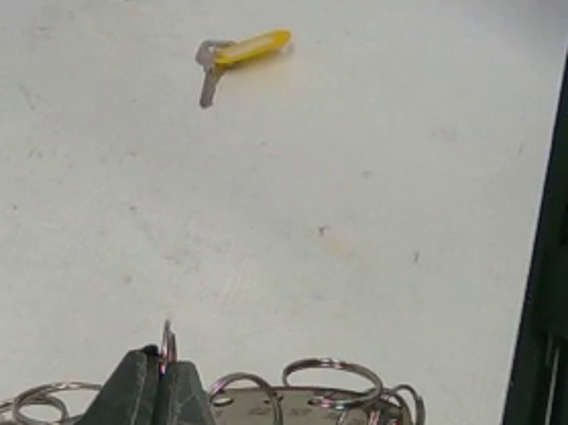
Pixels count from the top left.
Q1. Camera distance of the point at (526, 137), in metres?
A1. 0.48 m

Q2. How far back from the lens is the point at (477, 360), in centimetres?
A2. 39 cm

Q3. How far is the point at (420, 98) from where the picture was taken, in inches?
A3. 19 in

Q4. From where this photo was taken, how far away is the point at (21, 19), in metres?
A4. 0.50 m

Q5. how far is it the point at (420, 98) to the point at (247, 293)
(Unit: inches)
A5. 7 in

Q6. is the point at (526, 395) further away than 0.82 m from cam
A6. no

